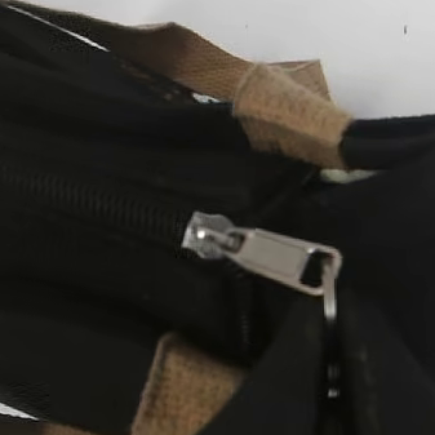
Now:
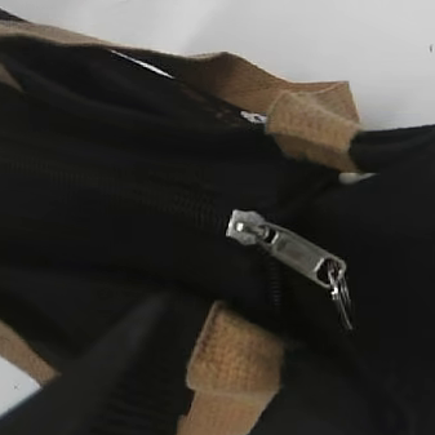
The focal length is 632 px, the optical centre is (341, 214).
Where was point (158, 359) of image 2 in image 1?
on the gripper
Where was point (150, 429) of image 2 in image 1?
on the gripper
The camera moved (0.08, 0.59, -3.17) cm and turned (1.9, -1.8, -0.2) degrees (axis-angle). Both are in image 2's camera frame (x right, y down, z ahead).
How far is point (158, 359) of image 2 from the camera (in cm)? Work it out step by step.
Match in image 1: it moves with the camera, so can't triangulate
Estimated depth ~ 10.5 cm
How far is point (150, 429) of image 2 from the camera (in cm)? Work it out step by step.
Match in image 1: it moves with the camera, so can't triangulate
Estimated depth ~ 10.3 cm
